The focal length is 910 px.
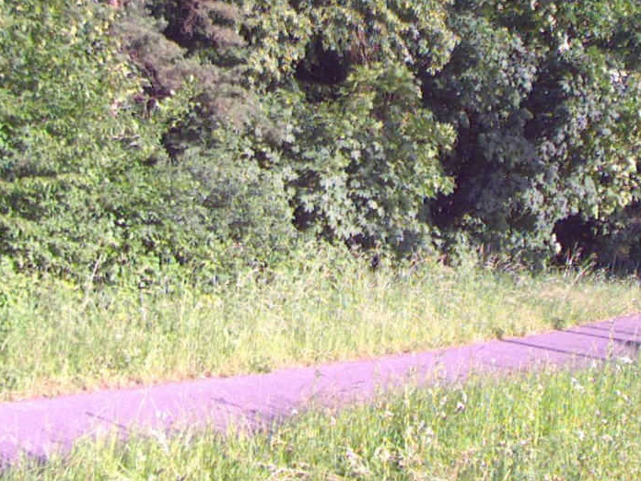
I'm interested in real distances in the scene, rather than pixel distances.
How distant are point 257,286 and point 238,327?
1.26m

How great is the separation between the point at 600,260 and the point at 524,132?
9.18 m

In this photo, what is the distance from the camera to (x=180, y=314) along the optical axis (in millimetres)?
9834

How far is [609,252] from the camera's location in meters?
22.3

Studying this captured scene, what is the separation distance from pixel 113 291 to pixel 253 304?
1640 millimetres

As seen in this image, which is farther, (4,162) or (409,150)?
(409,150)

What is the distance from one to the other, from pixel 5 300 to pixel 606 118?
1232 centimetres

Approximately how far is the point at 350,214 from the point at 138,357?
6540mm

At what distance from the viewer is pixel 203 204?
10832 mm

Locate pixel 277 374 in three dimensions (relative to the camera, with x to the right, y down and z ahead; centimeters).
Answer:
(-43, 126, 884)

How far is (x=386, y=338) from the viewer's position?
11.1 m

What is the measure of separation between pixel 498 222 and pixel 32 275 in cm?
1023

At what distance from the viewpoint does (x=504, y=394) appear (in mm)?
6170

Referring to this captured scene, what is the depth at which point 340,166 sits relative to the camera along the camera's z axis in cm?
1451

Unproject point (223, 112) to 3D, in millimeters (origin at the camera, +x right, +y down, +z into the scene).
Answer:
(-1481, -1841, 13752)

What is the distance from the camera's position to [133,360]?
8374 millimetres

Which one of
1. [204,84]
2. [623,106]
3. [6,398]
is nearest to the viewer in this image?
[6,398]

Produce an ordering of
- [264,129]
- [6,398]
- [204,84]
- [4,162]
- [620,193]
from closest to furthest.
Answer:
[6,398], [4,162], [204,84], [264,129], [620,193]

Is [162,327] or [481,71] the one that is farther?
[481,71]

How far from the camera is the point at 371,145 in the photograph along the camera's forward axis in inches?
587

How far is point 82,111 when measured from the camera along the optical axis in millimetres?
9629

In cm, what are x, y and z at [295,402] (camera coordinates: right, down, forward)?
(-22, 132, 771)

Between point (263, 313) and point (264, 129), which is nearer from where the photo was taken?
point (263, 313)
